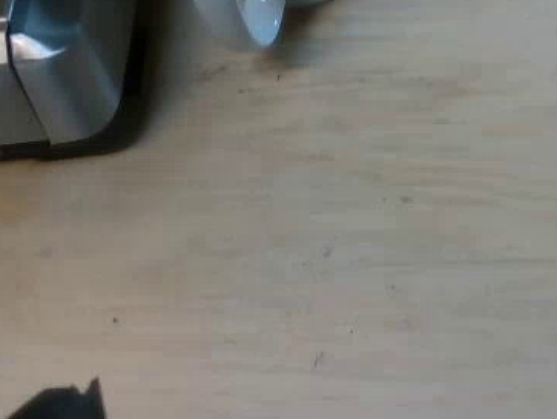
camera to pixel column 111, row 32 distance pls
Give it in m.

0.35 metres

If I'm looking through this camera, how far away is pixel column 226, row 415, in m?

0.30 metres

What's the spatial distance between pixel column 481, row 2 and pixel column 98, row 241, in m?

0.17 metres

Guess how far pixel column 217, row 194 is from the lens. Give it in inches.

14 inches

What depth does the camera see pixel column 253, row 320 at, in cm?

31 centimetres

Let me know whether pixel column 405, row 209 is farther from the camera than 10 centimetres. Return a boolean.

true

